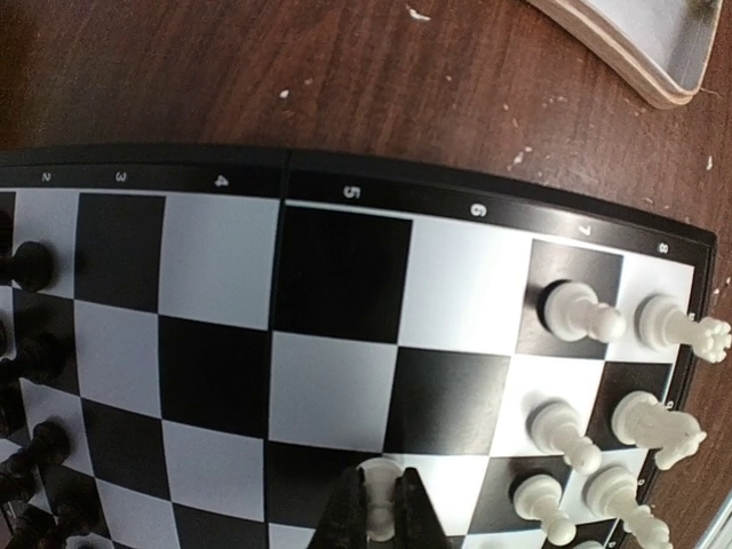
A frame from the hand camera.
Give me the depth of the board seen at (342, 270).
about 9.3 cm
Give me the depth of the white pawn seen at (378, 475).
about 9.3 cm
Give me the depth of the point at (232, 236).
about 9.1 cm
Give me the depth of the point at (303, 128).
about 10.4 cm
Give me the depth of the point at (469, 232).
about 9.3 cm
